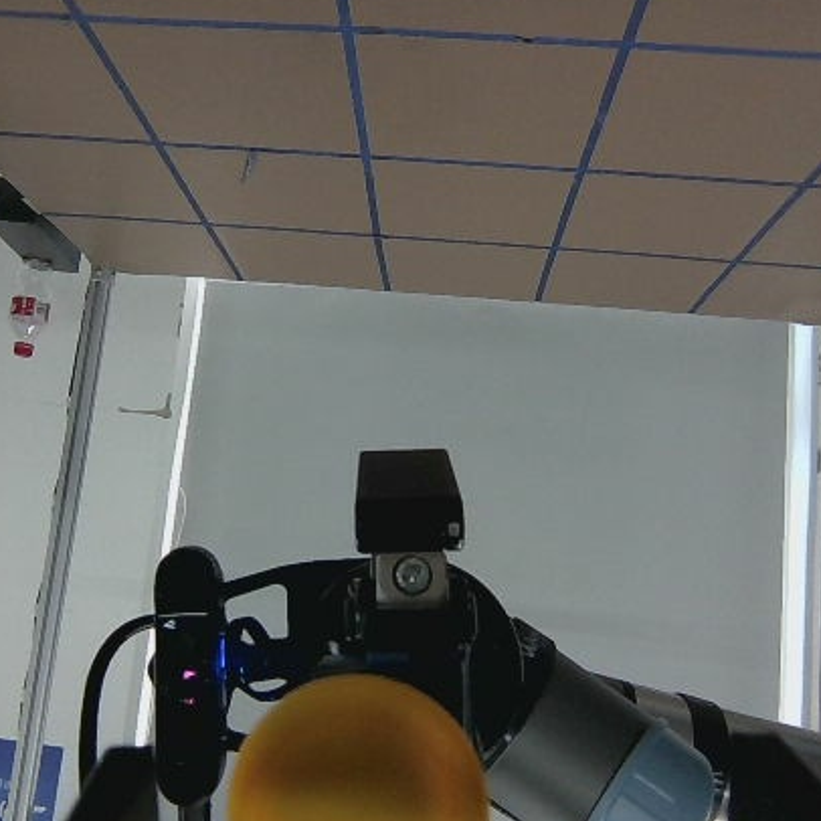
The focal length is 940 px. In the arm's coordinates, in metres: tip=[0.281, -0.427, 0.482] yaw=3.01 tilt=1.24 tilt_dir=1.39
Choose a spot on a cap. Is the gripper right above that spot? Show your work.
Cap: at (356, 795)
Going straight down, the gripper lands: above the image
Gap right in the image ≈ -0.013 m
Gap up in the image ≈ -0.017 m
Image right, in the arm's axes = (cos(yaw), sin(yaw)) = (cos(3.01), sin(3.01)) = (-0.991, 0.131)
Image up, in the arm's axes = (-sin(yaw), cos(yaw)) = (-0.131, -0.991)
Move = gap right × image right + gap up × image up = -0.013 × (-0.991, 0.131) + (-0.017) × (-0.131, -0.991) = (0.015, 0.015) m
Goal = tip + move = (0.281, -0.427) + (0.015, 0.015) = (0.296, -0.412) m
Length of the move = √(0.015² + 0.015²) = 0.021 m
Lined up (within 0.02 m)? 0.021 ≥ 0.02, so no
